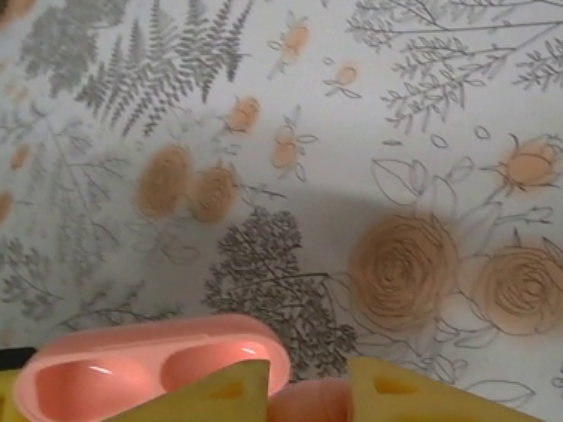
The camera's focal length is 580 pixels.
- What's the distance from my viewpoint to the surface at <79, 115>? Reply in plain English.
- I'd estimate 15.0 in.
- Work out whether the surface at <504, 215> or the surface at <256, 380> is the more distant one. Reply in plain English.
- I'd go with the surface at <504, 215>.
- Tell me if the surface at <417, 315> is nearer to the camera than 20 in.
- yes
